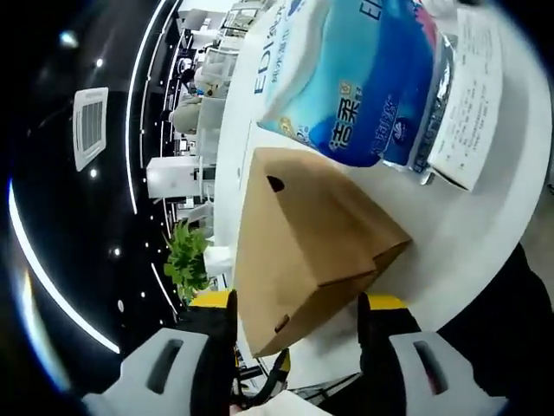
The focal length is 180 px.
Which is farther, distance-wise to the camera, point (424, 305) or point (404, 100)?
point (424, 305)

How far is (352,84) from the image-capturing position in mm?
60

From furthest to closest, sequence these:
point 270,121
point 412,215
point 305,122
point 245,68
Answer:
point 245,68 → point 412,215 → point 270,121 → point 305,122

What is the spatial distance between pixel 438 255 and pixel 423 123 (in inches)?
4.08

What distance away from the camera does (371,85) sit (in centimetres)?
6.2

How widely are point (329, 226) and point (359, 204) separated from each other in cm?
5.1

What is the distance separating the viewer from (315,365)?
266mm

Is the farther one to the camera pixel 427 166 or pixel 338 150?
pixel 427 166

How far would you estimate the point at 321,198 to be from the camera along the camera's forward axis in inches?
5.77

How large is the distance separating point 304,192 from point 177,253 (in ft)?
2.54

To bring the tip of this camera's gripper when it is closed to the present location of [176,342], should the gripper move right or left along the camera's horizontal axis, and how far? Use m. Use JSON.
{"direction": "left", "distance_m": 0.058}

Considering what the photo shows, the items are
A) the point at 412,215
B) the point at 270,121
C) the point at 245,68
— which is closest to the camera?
the point at 270,121

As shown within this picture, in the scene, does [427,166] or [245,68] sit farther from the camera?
[245,68]

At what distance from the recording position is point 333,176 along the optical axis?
0.18m

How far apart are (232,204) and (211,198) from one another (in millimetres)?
2293

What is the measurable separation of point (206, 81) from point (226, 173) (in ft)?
6.45

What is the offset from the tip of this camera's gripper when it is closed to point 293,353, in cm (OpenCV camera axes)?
(-0.5, 27.9, 21.4)

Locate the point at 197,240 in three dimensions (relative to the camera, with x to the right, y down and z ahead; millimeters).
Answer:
(-421, 127, 751)

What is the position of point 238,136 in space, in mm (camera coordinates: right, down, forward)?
(-187, -273, 600)

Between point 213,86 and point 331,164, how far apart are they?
262.9cm

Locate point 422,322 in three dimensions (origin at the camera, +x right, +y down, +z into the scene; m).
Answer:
(0.124, 0.103, 0.114)

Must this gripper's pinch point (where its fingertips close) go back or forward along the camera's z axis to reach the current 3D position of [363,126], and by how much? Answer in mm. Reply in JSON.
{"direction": "back", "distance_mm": 56}

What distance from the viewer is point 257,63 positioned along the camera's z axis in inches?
17.11

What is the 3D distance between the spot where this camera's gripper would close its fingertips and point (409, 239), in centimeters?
9.7

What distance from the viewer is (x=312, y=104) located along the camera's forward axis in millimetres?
67

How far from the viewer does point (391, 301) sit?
0.266 feet

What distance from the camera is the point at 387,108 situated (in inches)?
2.82
